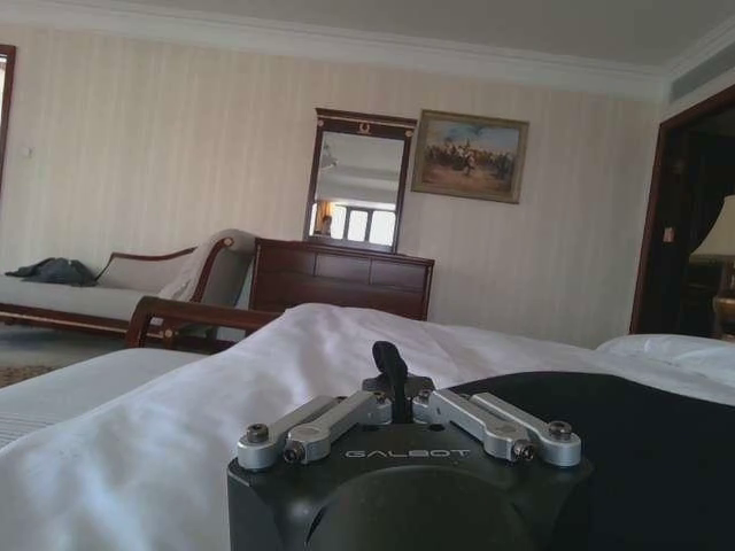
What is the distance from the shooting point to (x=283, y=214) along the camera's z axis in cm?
341.3

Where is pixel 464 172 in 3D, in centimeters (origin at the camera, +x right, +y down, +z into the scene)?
(70.2, -81.3, 337.8)

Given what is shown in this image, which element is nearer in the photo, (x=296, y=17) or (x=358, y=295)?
(x=358, y=295)

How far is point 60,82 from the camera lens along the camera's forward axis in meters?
3.41

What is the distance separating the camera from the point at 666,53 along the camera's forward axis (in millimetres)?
3095

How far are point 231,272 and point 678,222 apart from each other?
10.252 ft

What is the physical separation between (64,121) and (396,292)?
2.86 meters

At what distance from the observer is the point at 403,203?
336.3 centimetres

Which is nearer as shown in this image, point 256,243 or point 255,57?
point 256,243

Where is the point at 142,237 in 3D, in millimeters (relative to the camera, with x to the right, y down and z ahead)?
(-1733, -340, 3427)

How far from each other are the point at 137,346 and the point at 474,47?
312.6cm

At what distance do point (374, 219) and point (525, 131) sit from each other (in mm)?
1303

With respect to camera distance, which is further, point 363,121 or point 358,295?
point 363,121

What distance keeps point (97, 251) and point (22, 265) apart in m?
0.59

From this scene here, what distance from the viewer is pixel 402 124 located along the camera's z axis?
3311 mm

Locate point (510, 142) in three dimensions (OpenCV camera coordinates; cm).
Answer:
(104.4, -103.6, 336.8)

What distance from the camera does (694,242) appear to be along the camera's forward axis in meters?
3.18

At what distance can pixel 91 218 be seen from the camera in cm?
342.7

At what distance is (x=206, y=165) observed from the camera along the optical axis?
341.3 cm

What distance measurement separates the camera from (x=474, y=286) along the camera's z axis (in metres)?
3.40

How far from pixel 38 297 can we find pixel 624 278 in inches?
156.75
